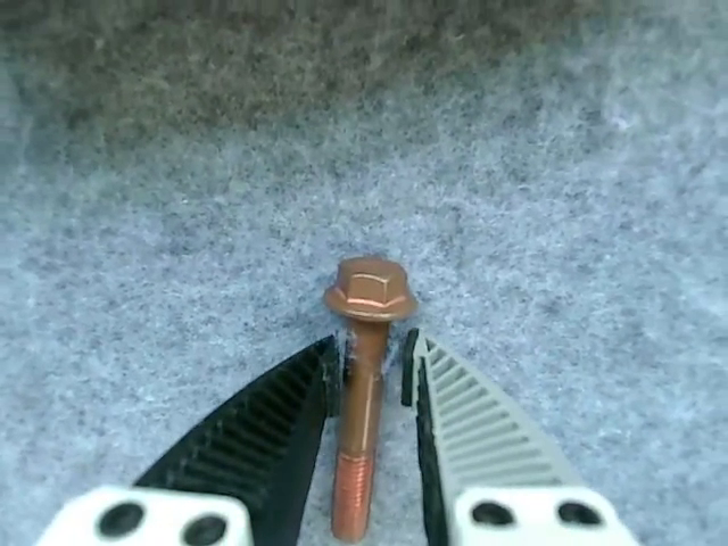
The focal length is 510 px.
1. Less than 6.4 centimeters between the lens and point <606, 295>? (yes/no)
no
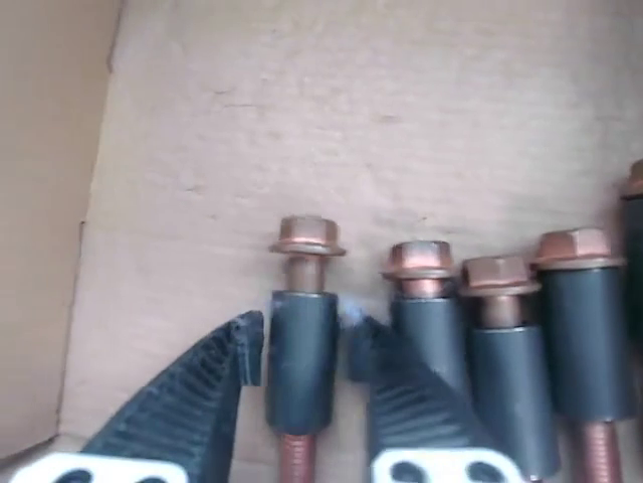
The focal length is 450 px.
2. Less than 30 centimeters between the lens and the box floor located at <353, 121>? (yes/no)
yes
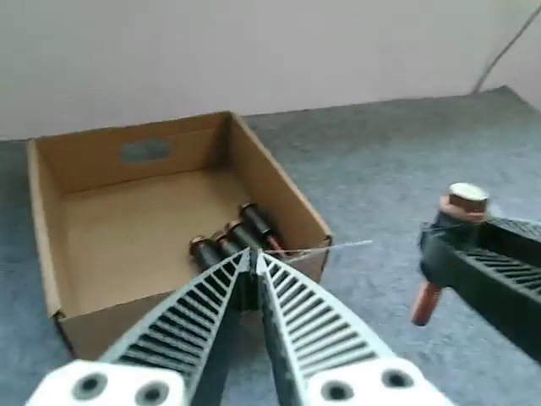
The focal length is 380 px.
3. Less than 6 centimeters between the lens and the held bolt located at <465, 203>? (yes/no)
no
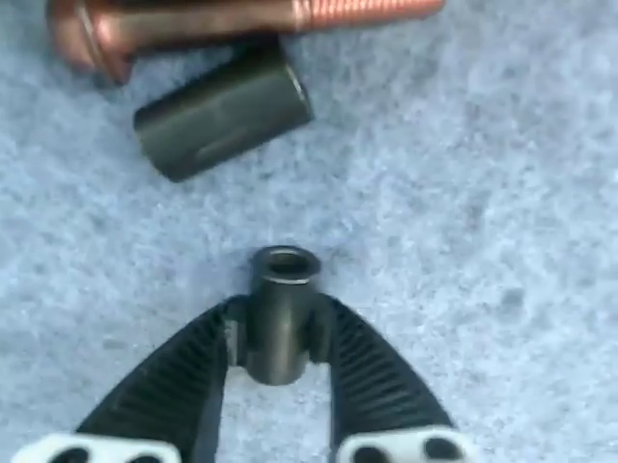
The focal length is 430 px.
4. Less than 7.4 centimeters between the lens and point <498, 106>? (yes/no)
no
